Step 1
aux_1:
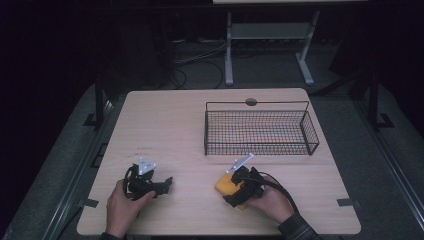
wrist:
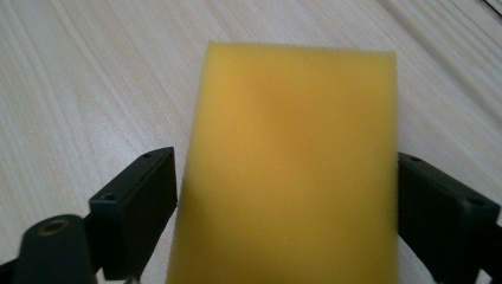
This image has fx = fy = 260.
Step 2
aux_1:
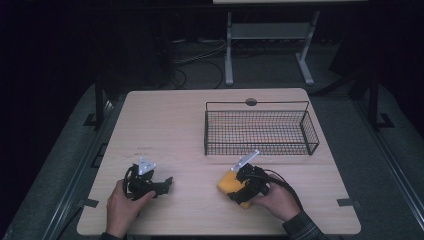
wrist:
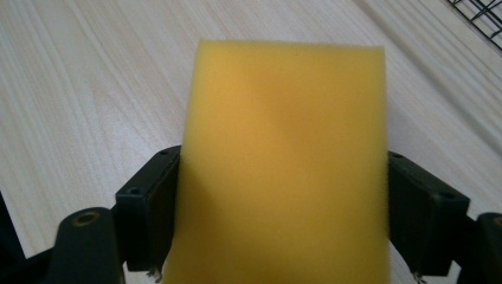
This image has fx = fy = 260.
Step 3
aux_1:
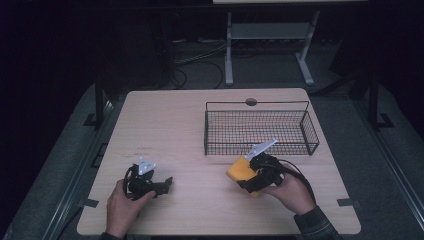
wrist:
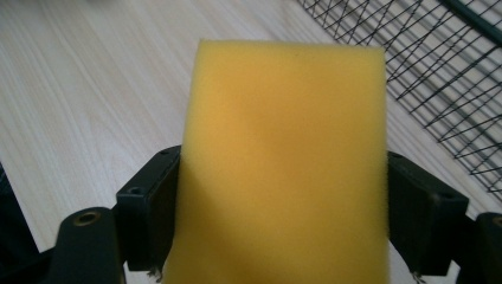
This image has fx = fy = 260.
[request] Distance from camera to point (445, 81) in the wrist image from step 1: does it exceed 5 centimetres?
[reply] Yes
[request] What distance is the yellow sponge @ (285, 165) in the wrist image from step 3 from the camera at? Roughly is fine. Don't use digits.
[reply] Eight centimetres
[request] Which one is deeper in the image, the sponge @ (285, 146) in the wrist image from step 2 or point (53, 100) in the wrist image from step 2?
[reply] Point (53, 100) in the wrist image from step 2
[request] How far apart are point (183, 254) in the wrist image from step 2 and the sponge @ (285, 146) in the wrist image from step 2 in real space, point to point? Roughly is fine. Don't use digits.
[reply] Five centimetres
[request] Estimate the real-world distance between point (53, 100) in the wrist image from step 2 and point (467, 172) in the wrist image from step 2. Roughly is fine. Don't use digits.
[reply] Twenty-two centimetres
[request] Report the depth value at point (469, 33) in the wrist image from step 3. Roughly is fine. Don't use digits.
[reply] Twenty centimetres
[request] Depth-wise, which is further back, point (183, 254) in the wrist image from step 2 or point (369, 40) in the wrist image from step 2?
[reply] Point (369, 40) in the wrist image from step 2
